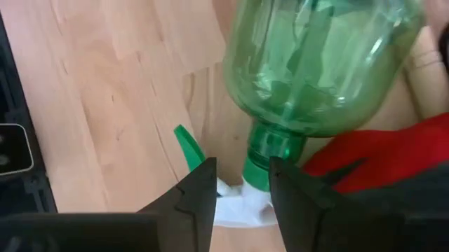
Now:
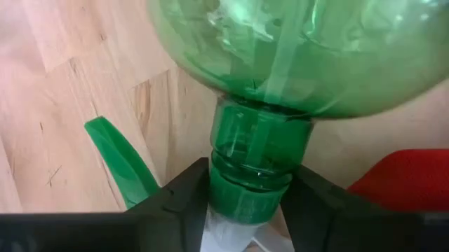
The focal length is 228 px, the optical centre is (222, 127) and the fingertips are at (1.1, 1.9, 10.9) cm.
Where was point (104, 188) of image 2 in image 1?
[157, 143]
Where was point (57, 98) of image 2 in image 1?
[124, 79]
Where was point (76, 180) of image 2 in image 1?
[137, 137]
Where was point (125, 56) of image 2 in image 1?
[177, 54]
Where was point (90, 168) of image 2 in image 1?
[147, 129]
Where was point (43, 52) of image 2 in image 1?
[116, 45]
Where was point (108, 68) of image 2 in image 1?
[164, 61]
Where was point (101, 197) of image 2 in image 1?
[154, 150]
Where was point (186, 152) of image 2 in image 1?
[216, 122]
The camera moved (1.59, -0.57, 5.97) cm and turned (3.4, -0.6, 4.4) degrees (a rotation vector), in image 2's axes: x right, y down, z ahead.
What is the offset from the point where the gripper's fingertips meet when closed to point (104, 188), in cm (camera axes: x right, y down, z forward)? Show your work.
In image 1: (157, 143)
Lens distortion: small
With the camera's turn undone = (157, 143) rotated by (-3.4, 0.6, -4.4) degrees = (161, 161)
Disparity in x = 161 − 104 = 57 px
Pixels from centre = 161 − 222 = -61 px
Depth = (focal length × move right − pixels from centre × move ahead) / disparity = (228 × 1.59 − (-61) × 5.97) / 57 = (362.52 − (-364.17)) / 57 = 726.69 / 57 = 12.7 cm
Right of the camera = (x − centre x) × depth / focal length = (104 − 222) × 12.7 / 228 = -6.6 cm
Down from the camera = (y − centre y) × depth / focal length = (188 − 127) × 12.7 / 228 = 3.4 cm
From the fingertips = (right, down, depth) − fingertips = (-6.6, 3.4, 12.7) − (1.1, 1.9, 10.9) = (-7.7, 1.5, 1.8) cm
Between the fingers? no
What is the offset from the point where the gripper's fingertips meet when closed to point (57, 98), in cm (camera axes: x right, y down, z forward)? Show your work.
In image 1: (124, 79)
Lens distortion: small
With the camera's turn undone = (124, 79) rotated by (-3.4, 0.6, -4.4) degrees = (125, 101)
Disparity in x = 125 − 57 = 68 px
Pixels from centre = 125 − 222 = -97 px
Depth = (focal length × move right − pixels from centre × move ahead) / disparity = (228 × 1.59 − (-97) × 5.97) / 68 = (362.52 − (-579.09)) / 68 = 941.61 / 68 = 13.8 cm
Right of the camera = (x − centre x) × depth / focal length = (57 − 222) × 13.8 / 228 = -10.0 cm
Down from the camera = (y − centre y) × depth / focal length = (98 − 127) × 13.8 / 228 = -1.8 cm
From the fingertips = (right, down, depth) − fingertips = (-10.0, -1.8, 13.8) − (1.1, 1.9, 10.9) = (-11.1, -3.7, 2.9) cm
Between the fingers? no
